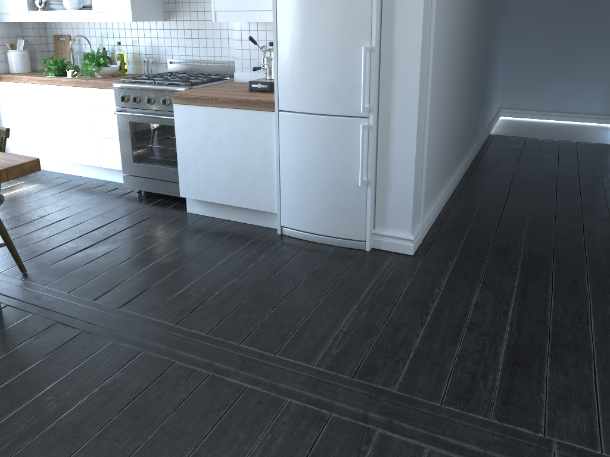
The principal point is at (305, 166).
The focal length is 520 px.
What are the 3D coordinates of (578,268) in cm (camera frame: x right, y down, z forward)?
(153, 57, 294)

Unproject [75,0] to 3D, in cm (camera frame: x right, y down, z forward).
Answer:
(-191, -138, 437)

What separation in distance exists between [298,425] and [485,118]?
4.76 m

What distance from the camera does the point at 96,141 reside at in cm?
441

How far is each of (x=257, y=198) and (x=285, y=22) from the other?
1.13m

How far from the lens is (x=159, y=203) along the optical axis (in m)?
4.00

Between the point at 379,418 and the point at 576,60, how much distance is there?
625 centimetres

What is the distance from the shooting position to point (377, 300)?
103 inches

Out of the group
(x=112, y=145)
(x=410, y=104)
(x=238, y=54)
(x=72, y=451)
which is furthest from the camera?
(x=112, y=145)

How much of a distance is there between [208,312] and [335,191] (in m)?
1.05

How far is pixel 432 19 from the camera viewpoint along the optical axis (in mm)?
2898

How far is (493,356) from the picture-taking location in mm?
2185

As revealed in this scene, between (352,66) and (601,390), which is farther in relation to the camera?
(352,66)

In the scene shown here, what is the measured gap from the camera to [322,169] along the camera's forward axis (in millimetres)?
3127

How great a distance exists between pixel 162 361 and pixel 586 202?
330cm

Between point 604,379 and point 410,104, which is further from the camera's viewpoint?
point 410,104

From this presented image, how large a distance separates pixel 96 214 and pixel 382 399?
2620 mm

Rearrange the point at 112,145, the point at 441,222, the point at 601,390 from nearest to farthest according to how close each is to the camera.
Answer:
the point at 601,390 → the point at 441,222 → the point at 112,145

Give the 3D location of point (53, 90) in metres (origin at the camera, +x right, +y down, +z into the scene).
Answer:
(-2.14, -0.65, 4.46)

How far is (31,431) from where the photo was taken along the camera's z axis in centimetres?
181

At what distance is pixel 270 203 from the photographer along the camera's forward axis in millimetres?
3390

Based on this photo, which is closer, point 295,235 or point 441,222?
point 295,235

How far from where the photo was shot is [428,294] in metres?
2.66
